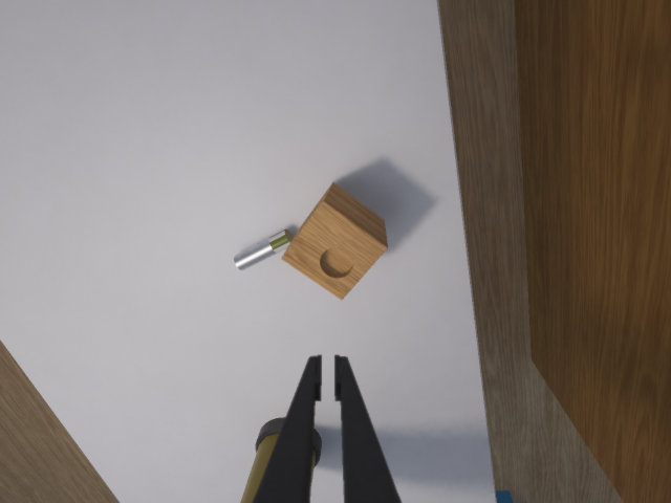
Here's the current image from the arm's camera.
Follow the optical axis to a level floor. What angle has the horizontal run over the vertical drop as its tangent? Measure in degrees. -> 23
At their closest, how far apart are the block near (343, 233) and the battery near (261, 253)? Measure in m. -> 0.008
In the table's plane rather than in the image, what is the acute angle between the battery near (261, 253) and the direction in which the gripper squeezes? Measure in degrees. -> 30
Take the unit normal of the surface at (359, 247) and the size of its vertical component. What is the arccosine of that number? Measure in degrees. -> 0
